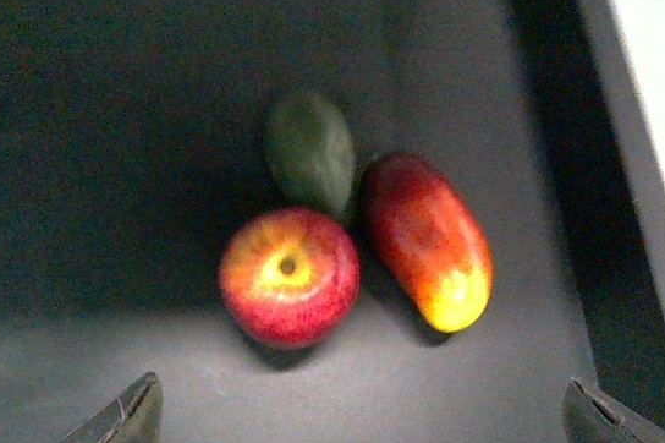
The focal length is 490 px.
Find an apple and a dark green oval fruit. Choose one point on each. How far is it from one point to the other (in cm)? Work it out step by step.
Apple: pixel (289, 275), depth ~ 26.0 cm
Dark green oval fruit: pixel (311, 149), depth ~ 30.2 cm
Offset in the image plane ~ 8.0 cm
Depth offset = 30.2 - 26.0 = 4.2 cm
Straight-line distance = sqrt(offset in the image plane**2 + depth offset**2) = sqrt(8.0**2 + 4.2**2) = 9.0 cm
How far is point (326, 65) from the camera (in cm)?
37.8
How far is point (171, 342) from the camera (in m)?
0.303
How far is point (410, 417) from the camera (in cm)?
30.8
